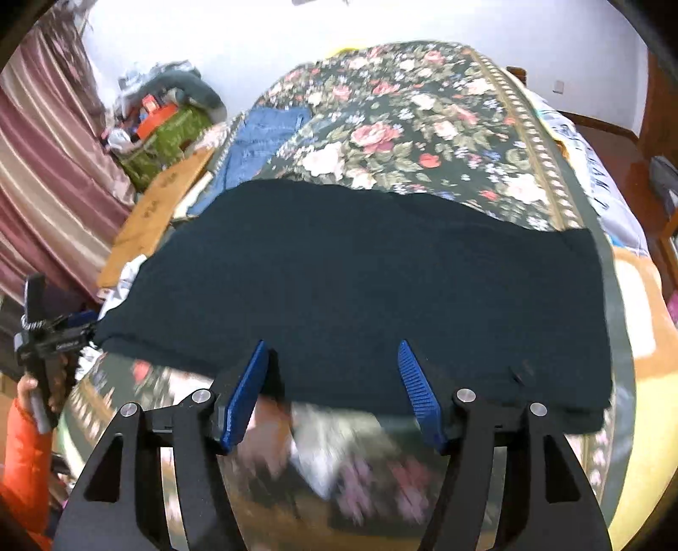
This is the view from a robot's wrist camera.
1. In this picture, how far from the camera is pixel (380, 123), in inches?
~12.0 in
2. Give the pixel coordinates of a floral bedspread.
(403, 127)
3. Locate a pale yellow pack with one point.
not in frame
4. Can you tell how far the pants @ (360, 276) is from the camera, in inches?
~6.2 in
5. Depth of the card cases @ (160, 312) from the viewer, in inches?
card cases not found
